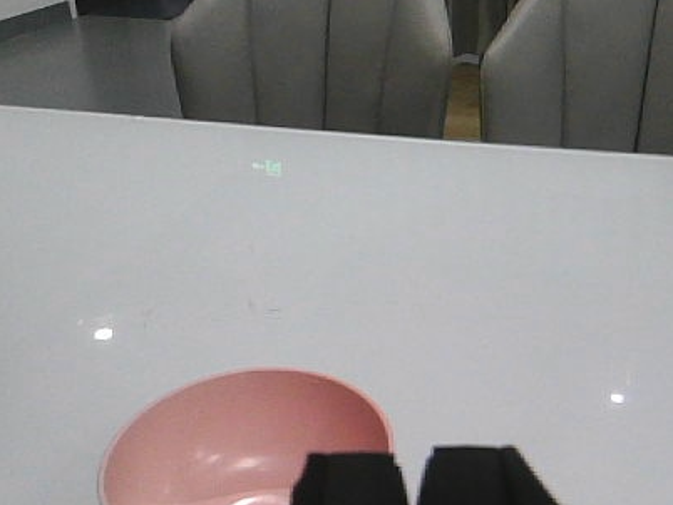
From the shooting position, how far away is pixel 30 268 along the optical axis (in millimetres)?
684

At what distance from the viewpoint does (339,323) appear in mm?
586

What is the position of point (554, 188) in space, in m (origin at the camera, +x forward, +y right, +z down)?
(0.785, 0.210, -0.062)

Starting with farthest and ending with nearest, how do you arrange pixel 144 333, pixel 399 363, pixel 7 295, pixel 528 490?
pixel 7 295 → pixel 144 333 → pixel 399 363 → pixel 528 490

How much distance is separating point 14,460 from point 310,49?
1.05 meters

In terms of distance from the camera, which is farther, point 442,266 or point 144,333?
point 442,266

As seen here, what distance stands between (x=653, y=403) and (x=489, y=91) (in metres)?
0.79

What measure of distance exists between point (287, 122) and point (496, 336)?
0.95 meters

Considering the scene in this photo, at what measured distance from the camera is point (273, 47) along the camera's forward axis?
1413mm

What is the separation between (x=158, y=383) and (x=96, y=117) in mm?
584

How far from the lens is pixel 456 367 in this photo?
20.89 inches

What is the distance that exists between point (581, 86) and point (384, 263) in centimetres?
71.2

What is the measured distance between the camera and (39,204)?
80.1 centimetres

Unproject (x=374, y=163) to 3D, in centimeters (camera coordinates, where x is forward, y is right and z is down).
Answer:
(86.3, 4.0, -9.3)

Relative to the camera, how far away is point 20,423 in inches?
19.77

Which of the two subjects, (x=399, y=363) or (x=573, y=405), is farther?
(x=399, y=363)

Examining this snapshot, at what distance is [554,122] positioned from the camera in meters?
1.24

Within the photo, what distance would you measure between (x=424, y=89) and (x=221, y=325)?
0.77 metres

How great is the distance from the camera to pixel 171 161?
0.89 metres

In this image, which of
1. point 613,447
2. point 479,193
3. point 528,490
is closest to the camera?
point 528,490

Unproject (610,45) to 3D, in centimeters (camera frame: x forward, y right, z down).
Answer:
(122.1, 40.7, -30.7)

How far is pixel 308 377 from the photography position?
43.6cm

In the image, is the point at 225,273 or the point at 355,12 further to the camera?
the point at 355,12
